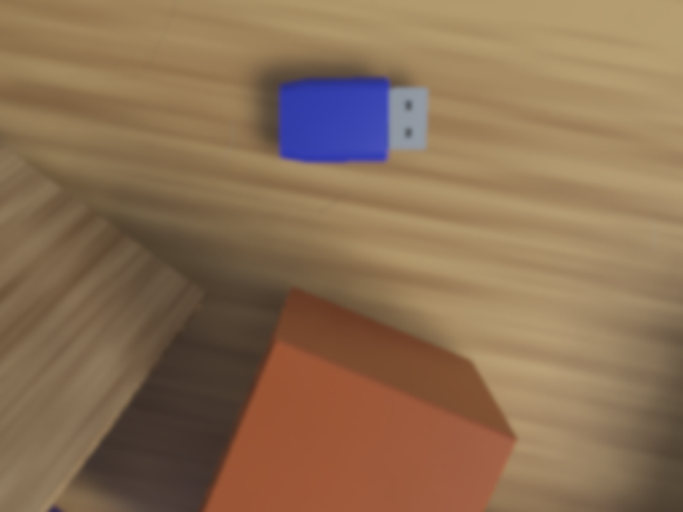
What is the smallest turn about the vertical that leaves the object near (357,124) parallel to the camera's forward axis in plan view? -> 90°
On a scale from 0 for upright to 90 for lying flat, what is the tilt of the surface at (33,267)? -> 24°
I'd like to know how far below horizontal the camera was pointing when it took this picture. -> 83°
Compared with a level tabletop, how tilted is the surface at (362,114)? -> 0°
